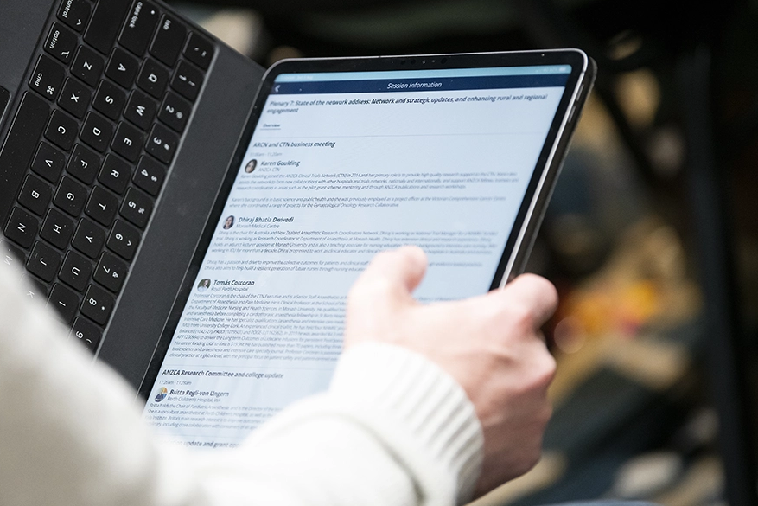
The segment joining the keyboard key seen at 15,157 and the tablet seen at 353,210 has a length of 18.5 cm.
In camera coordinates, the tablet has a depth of 76.0 cm.
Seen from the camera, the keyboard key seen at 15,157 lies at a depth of 78.2 cm.
